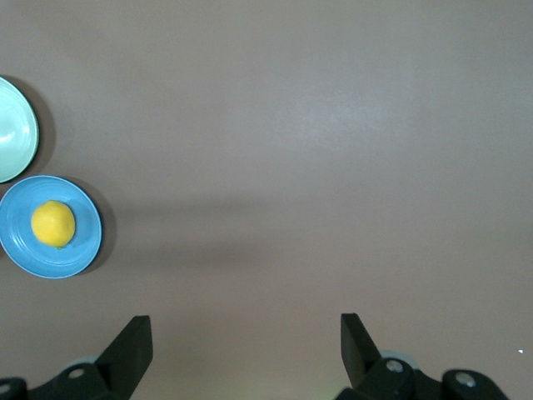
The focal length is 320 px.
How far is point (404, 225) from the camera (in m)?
0.59
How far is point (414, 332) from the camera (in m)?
0.62
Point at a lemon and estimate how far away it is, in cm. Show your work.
Pixel: (54, 223)
Opposite edges: (46, 244), (60, 202)
Size in pixels = √((60 − 46)² + (244 − 202)²) = 44 px
True size ≈ 7.7 cm
Distance from the camera = focal length × true size / size in pixels = 320 × 7.7 / 44 = 56.0 cm
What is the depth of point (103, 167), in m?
0.60
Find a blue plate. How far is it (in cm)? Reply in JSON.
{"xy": [81, 252], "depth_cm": 61.3}
